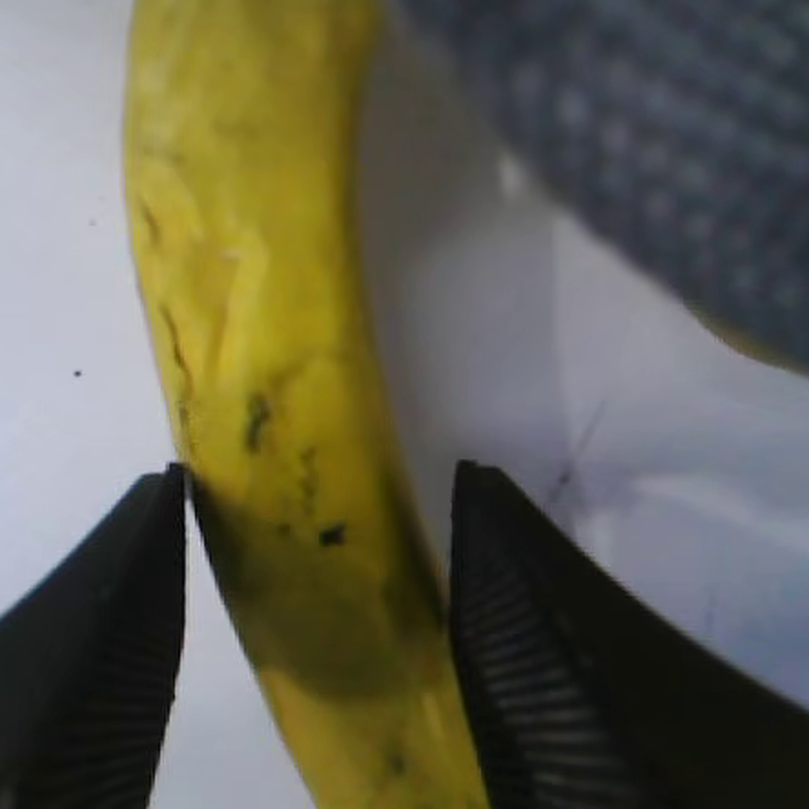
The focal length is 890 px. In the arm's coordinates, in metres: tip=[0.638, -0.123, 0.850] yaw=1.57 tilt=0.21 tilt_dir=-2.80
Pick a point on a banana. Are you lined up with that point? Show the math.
Banana: at (266, 263)
Going straight down, the gripper lands at: (314, 526)
Gap right in the picture ~ -0.005 m
Gap up in the picture ~ 0.037 m
Picture right, in the arm's axes = (cos(yaw), sin(yaw)) = (cos(1.57), sin(1.57)) = (0.001, 1.000)
Picture up, in the arm's axes = (-sin(yaw), cos(yaw)) = (-1.000, 0.001)
Move = gap right * picture right + gap up * picture up = -0.005 * (0.001, 1.000) + 0.037 * (-1.000, 0.001) = (-0.037, -0.005) m
New position = tip + move = (0.638, -0.123) + (-0.037, -0.005) = (0.601, -0.128) m
Length of the move = sqrt((-0.037)**2 + (-0.005)**2) = 0.037 m
Lined up (within 0.02 m)? 0.037 >= 0.02, so no
